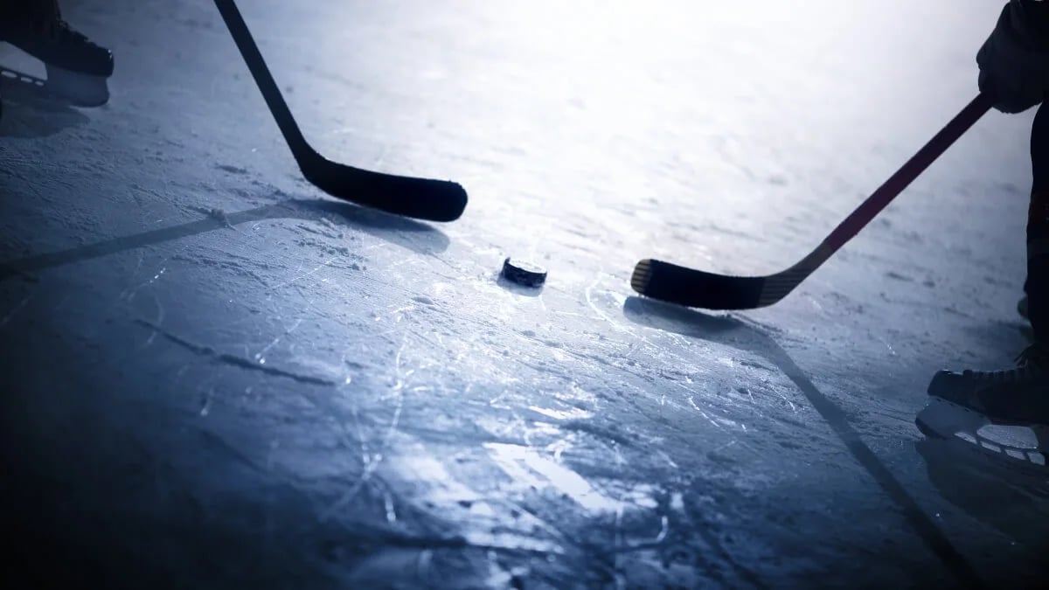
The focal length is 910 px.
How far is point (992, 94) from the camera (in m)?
1.65
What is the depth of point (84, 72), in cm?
204.8
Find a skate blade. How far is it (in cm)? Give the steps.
Pixel: (969, 433)
Edges: (918, 413), (1048, 455)
Size in pixels = √((1048 − 918)² + (455 − 413)²) = 137 px
Actual size ≈ 23.0 cm
Depth = focal length × actual size ÷ size in pixels = 910 × 23.0 ÷ 137 = 152.8 cm
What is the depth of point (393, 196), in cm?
188.0
